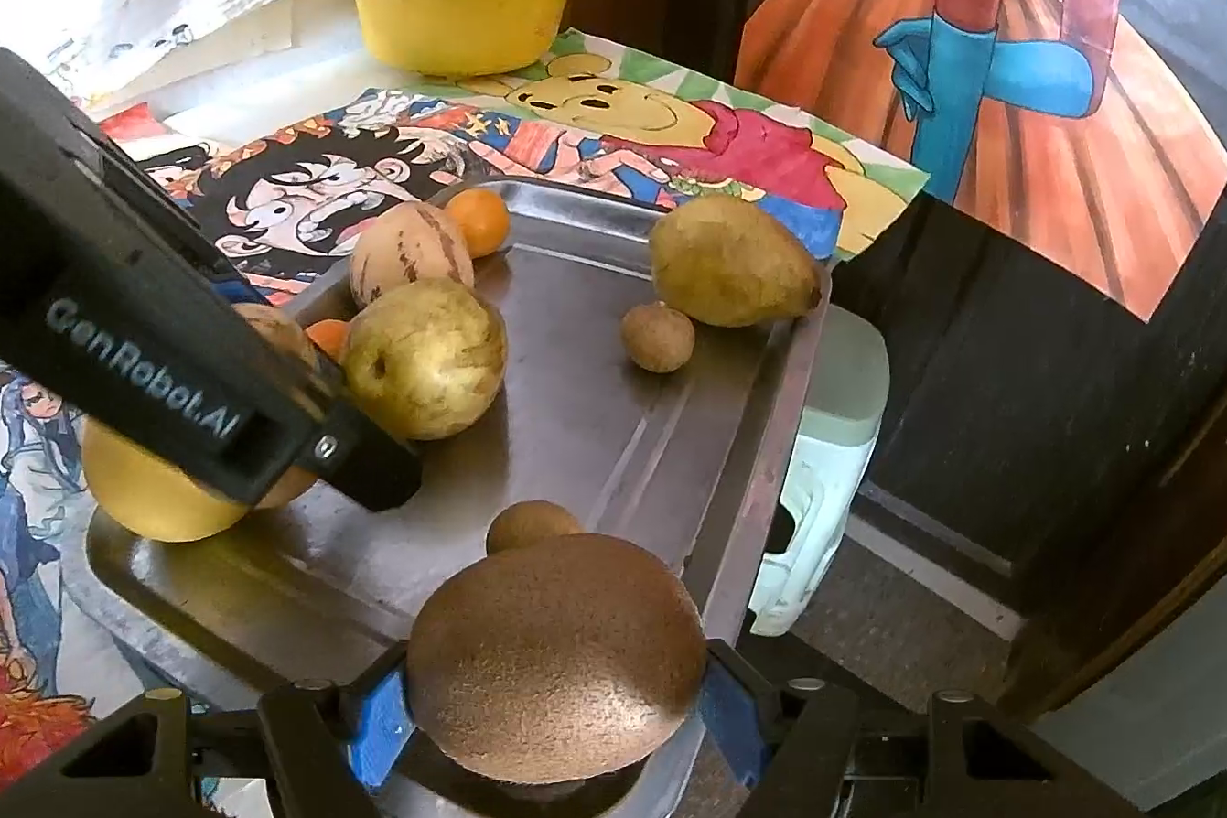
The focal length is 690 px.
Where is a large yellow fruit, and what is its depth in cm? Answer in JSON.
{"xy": [427, 348], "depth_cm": 19.3}
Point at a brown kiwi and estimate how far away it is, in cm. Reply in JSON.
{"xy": [554, 661], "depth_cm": 11.3}
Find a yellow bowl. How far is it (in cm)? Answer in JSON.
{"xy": [468, 26], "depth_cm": 43.3}
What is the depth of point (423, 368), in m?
0.19
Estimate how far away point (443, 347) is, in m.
0.19
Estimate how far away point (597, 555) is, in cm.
12.6
